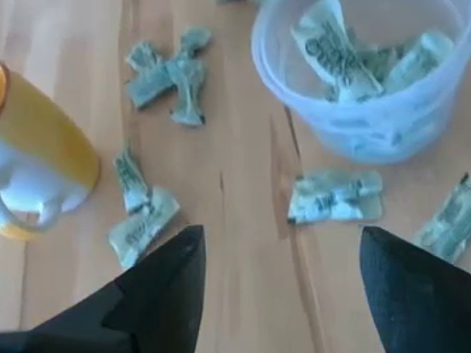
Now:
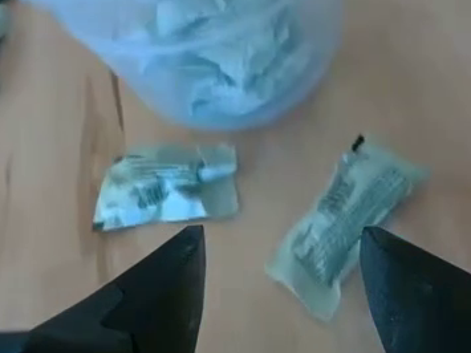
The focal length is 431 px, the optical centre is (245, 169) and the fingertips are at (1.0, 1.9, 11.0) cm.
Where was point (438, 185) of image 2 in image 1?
out of view
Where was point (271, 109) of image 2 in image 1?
[405, 152]
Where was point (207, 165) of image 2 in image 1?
[364, 186]
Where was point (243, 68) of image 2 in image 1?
[392, 131]
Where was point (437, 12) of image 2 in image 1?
out of view
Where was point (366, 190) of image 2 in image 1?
[469, 209]
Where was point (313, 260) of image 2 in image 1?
[435, 249]
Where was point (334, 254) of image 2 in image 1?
[448, 246]
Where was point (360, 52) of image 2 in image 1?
[468, 113]
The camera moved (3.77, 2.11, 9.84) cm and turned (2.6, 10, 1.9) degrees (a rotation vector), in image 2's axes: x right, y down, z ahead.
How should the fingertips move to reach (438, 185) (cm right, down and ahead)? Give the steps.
In image 1: out of view, so can't triangulate
Depth by eye ≈ 13.7 cm
Right of the camera = (x - centre x) × depth / focal length = (438 - 245) × 13.7 / 431 = 6.1 cm
Down from the camera = (y - centre y) × depth / focal length = (185 - 169) × 13.7 / 431 = 0.5 cm
From the fingertips = (right, down, depth) - fingertips = (6.1, 0.5, 13.7) - (1.0, 1.9, 11.0) = (5.1, -1.4, 2.7) cm
Between the fingers? no
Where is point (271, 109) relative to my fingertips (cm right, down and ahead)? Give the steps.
In image 1: (405, 152)
Lens distortion: small
Without the rotation = (405, 152) rotated by (-2.6, -10, -1.9) degrees = (323, 168)
Shift in y = 168 - 109 = 59 px
Pixels from centre = 168 - 169 = -1 px
Depth = (focal length × move down - pixels from centre × move ahead) / shift = (431 × 2.11 - (-1) × 9.84) / 59 = (909.41 - (-9.84)) / 59 = 919.25 / 59 = 15.6 cm
Right of the camera = (x - centre x) × depth / focal length = (271 - 245) × 15.6 / 431 = 0.9 cm
Down from the camera = (y - centre y) × depth / focal length = (109 - 169) × 15.6 / 431 = -2.2 cm
From the fingertips = (right, down, depth) - fingertips = (0.9, -2.2, 15.6) - (1.0, 1.9, 11.0) = (-0.1, -4.1, 4.6) cm
Between the fingers? no
